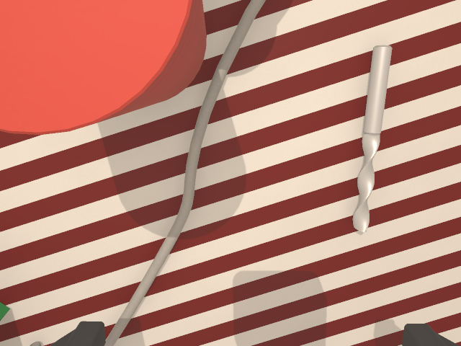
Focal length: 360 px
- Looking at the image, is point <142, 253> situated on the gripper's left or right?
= left
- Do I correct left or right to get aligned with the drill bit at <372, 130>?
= right
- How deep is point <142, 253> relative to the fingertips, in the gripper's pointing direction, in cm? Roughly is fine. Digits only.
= 3
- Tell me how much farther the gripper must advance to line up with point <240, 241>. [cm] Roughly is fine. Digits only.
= 3
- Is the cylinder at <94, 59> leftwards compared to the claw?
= yes
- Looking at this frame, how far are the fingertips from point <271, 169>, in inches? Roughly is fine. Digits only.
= 2
